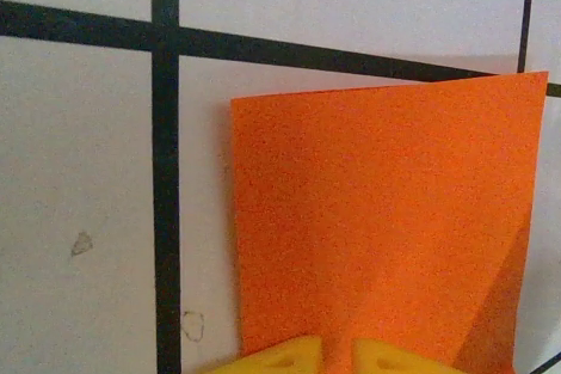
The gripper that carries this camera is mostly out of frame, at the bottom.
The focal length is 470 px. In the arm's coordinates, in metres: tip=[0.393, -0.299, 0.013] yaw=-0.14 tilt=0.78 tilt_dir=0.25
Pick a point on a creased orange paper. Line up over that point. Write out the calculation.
Creased orange paper: pixel (383, 197)
Spot straight below the gripper: (327, 356)
Gap right in the image ≈ 0.014 m
Gap up in the image ≈ 0.030 m
Image right, in the arm's axes = (cos(yaw), sin(yaw)) = (cos(-0.14), sin(-0.14)) = (0.990, -0.140)
Image up, in the arm's axes = (-sin(yaw), cos(yaw)) = (0.140, 0.990)
Move = gap right * image right + gap up * image up = 0.014 * (0.990, -0.140) + 0.030 * (0.140, 0.990) = (0.018, 0.028) m
New position = tip + move = (0.393, -0.299) + (0.018, 0.028) = (0.411, -0.271) m
Distance to move = sqrt(0.018^2 + 0.028^2) = 0.033 m
Already lined up (within 0.02 m)? 0.033 >= 0.02, so no
